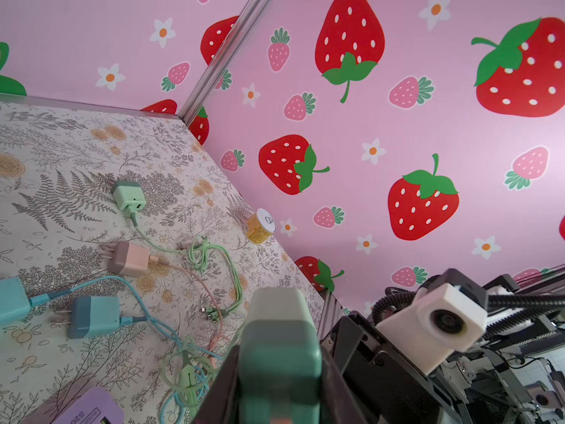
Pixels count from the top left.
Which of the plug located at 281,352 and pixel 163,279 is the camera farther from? pixel 163,279
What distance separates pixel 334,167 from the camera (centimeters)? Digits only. 71
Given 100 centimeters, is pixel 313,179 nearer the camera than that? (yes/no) yes
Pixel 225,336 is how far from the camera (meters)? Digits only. 0.42
